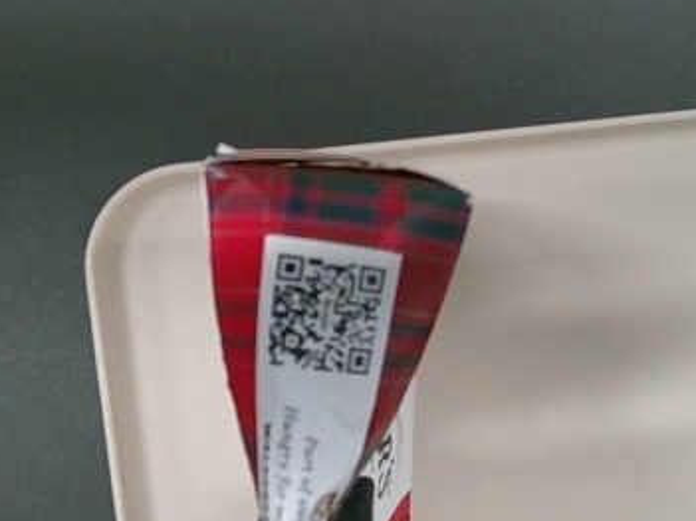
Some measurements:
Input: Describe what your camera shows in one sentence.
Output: A red tartan-patterned package with a white label and a printed code is in a cream-coloured tray on a dark grey surface, with part of another printed item visible beneath it.
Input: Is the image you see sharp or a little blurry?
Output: It is a little blurry and grainy, so the small print is hard to read.
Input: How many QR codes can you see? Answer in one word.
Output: One
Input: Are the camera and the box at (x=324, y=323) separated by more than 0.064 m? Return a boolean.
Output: True
